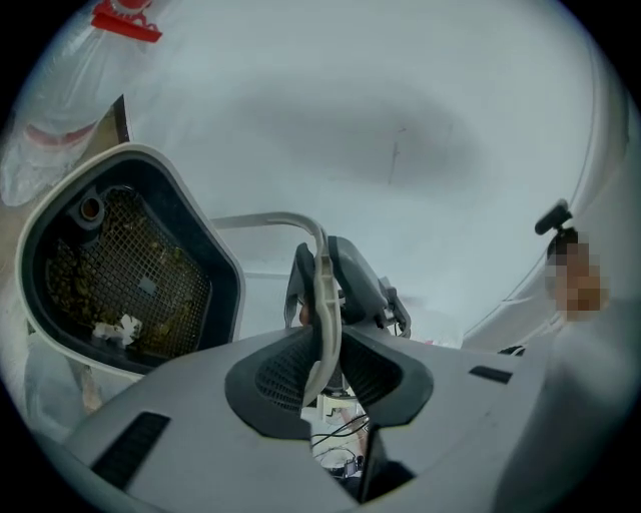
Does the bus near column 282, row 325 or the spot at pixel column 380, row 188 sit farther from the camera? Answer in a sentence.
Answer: No bus in view, so I can't say.
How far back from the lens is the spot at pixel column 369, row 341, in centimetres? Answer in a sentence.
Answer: Along the camera's viewing axis, the spot at pixel column 369, row 341 is 8.4 cm out.
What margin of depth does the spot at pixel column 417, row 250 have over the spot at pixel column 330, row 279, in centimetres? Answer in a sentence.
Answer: Compared with the spot at pixel column 330, row 279, the spot at pixel column 417, row 250 is farther from the lens by 36.8 cm.
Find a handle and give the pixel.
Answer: column 324, row 292
